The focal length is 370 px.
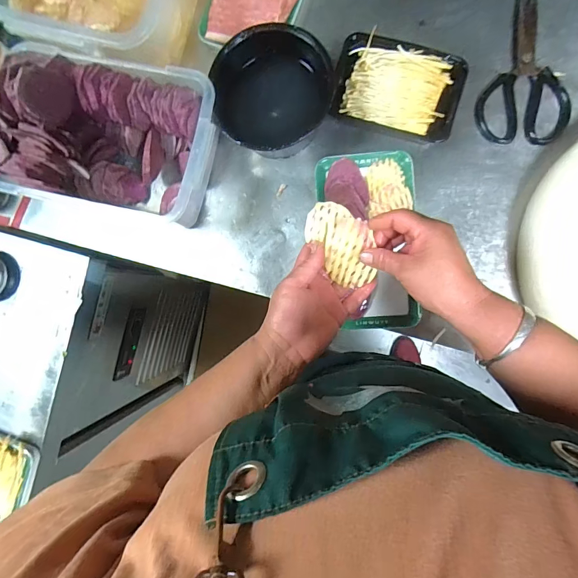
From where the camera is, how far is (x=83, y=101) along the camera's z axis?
0.50m

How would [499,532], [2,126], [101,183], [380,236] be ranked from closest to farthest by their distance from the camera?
[499,532] → [380,236] → [2,126] → [101,183]

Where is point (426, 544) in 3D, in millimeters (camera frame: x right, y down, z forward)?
(59, 110, 159)

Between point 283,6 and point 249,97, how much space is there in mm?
144

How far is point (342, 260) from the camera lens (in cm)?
40.7

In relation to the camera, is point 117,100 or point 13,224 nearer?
point 117,100

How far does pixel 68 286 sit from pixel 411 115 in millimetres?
575

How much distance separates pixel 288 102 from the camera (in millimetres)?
559

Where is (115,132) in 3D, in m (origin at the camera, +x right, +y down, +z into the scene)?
(-0.266, -0.241, 0.569)

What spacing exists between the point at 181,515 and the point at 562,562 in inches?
6.85

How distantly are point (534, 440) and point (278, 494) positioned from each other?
0.14 meters

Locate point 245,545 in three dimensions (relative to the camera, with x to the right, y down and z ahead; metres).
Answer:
(-0.020, 0.118, 0.171)

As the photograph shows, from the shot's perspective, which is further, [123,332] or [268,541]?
[123,332]

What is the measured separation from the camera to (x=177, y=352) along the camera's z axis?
106.4 cm

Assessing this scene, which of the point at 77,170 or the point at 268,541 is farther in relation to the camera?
the point at 77,170

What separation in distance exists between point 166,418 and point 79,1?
0.64m

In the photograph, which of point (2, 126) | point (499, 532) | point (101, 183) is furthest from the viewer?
point (101, 183)

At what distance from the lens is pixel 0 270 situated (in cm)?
59.0

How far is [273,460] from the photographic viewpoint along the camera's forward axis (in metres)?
0.20

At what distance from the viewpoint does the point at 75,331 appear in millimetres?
607

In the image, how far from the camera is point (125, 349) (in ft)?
2.62

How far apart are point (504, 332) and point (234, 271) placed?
2.104ft

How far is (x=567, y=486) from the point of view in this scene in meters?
0.18
